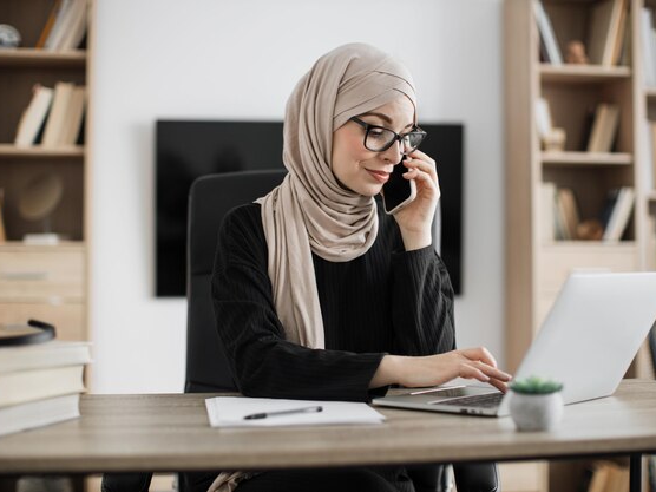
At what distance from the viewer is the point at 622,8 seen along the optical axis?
11.3 ft

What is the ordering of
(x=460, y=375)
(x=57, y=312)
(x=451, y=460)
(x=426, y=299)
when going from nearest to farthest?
(x=451, y=460) < (x=460, y=375) < (x=426, y=299) < (x=57, y=312)

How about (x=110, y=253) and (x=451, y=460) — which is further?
(x=110, y=253)

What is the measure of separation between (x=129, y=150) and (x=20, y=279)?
28.7 inches

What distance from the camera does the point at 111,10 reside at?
3471 mm

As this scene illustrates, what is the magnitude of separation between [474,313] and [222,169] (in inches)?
52.9

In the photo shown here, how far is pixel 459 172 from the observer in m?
3.56

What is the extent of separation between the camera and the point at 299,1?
11.7 ft

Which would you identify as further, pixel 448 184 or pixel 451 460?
pixel 448 184

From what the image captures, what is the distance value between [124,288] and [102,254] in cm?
18

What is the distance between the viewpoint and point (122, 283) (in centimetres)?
342

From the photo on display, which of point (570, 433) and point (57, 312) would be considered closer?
point (570, 433)

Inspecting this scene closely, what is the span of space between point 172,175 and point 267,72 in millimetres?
637

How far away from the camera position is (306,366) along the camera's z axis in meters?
1.25

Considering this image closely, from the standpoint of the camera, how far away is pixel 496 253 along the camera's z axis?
3.63m

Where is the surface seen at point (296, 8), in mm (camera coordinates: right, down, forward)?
(-144, -1094, 3557)

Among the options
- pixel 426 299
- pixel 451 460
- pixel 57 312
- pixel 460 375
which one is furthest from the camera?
pixel 57 312

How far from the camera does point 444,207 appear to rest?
11.7ft

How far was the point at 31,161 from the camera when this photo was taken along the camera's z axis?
136 inches

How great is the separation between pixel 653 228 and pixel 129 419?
2954mm

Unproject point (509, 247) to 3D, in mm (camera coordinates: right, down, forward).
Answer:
(845, 6, 3584)

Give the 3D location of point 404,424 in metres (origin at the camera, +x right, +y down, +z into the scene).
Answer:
(0.10, 0.24, 1.02)

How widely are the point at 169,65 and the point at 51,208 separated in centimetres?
82
